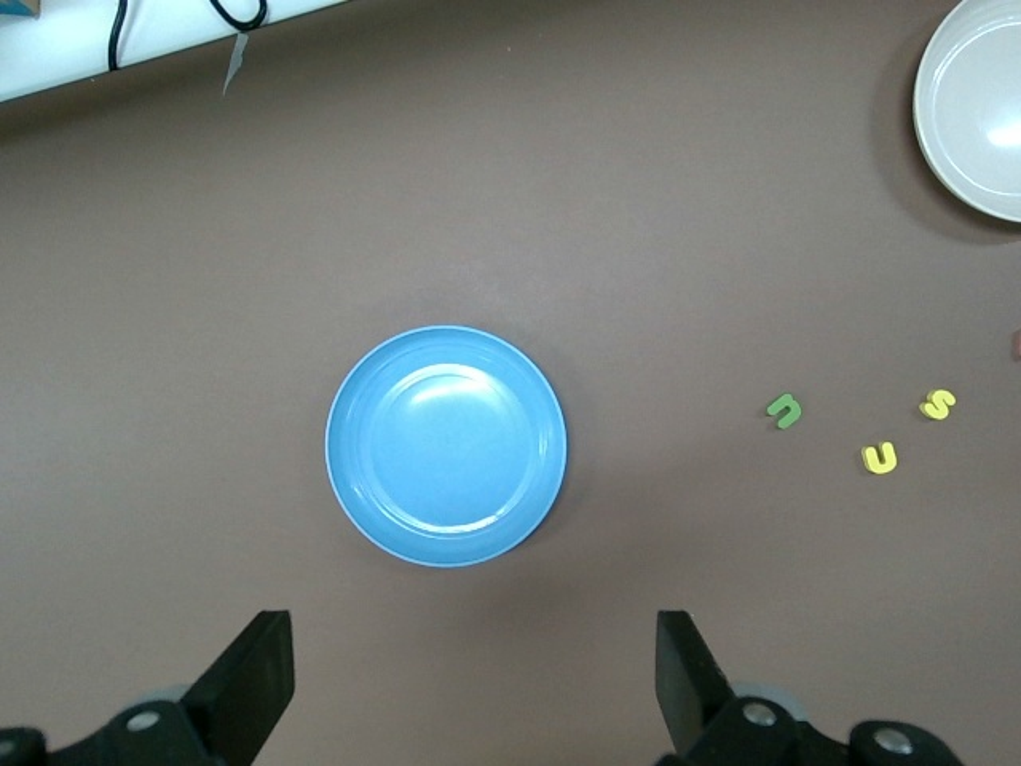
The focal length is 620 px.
Wider than 8 centimeters? I mean the blue plate. Reply YES or NO.
Answer: YES.
Estimate how far from the lens the blue plate is. [centimeters] A rough figure will do. Tell me briefly.
Answer: In this image, the depth of the blue plate is roughly 52 centimeters.
